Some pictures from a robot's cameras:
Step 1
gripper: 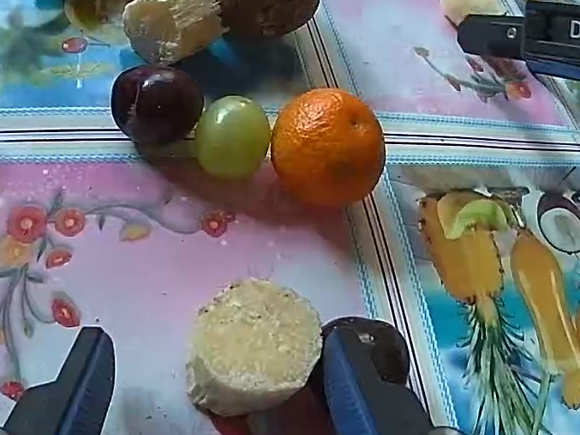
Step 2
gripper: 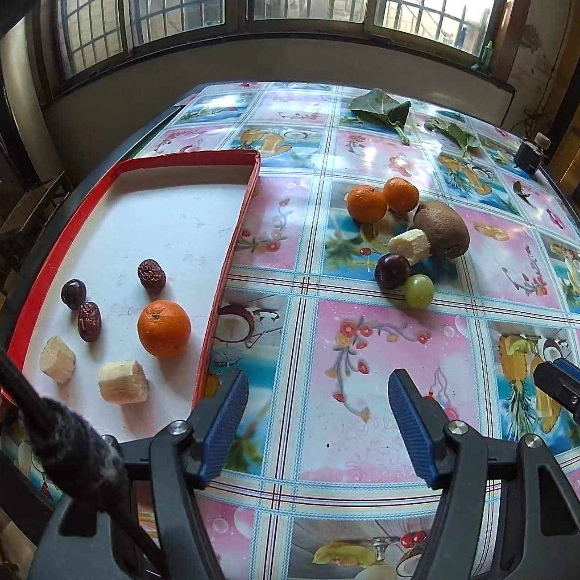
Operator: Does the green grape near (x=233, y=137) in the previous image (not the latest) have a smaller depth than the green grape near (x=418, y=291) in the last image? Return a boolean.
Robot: True
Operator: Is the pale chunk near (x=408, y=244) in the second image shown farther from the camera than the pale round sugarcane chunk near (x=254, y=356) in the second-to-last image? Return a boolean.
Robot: True
